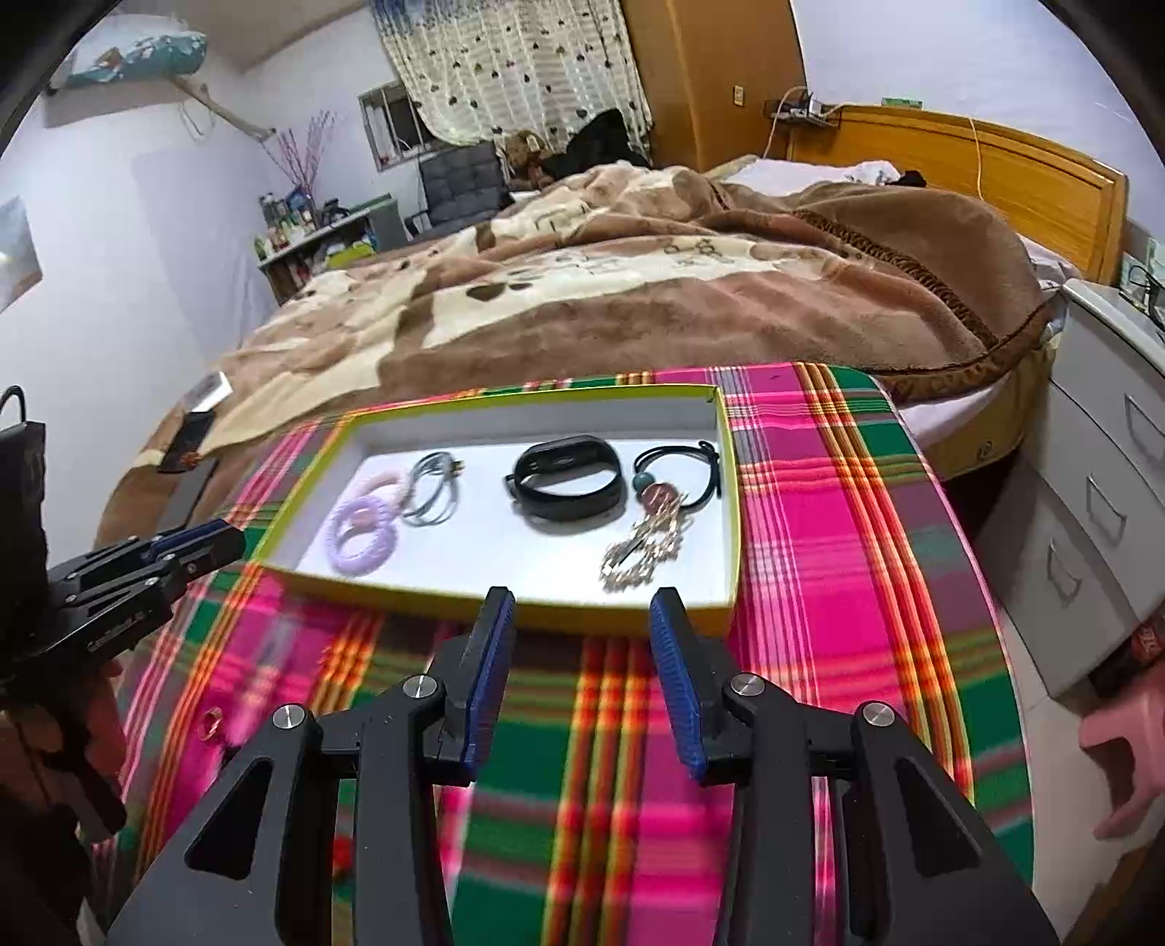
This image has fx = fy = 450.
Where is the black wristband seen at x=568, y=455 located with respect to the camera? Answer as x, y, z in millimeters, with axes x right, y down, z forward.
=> -6, -20, 267
